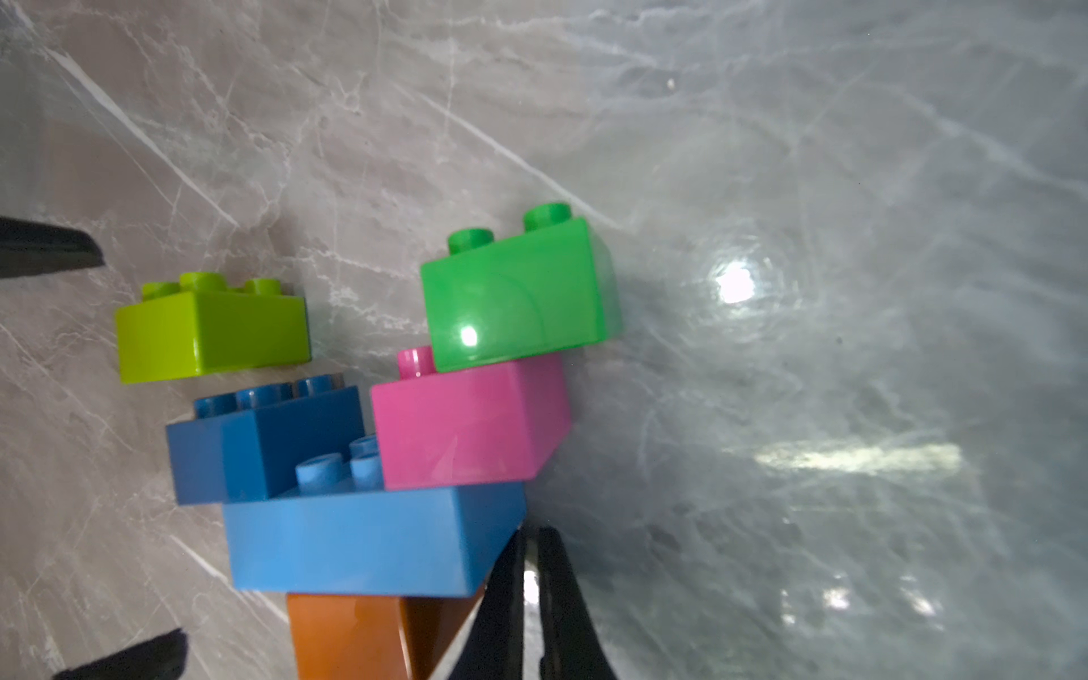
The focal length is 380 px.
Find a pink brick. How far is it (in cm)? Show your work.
Pixel: (474, 426)
Endpoints: (468, 369), (476, 483)
Apparent span = sqrt((476 - 468)^2 + (483 - 369)^2) = 114 px
Physical span: about 1.9 cm
Distance = focal length * physical span / apparent span = 380 * 1.9 / 114 = 6.3 cm
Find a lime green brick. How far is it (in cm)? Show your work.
Pixel: (202, 327)
Endpoints: (204, 272), (216, 371)
Apparent span = sqrt((216 - 204)^2 + (371 - 272)^2) = 100 px
Physical span: about 2.5 cm
Distance = focal length * physical span / apparent span = 380 * 2.5 / 100 = 9.5 cm
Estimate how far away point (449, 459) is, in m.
0.07
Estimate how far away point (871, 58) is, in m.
0.07
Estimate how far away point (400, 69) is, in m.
0.11
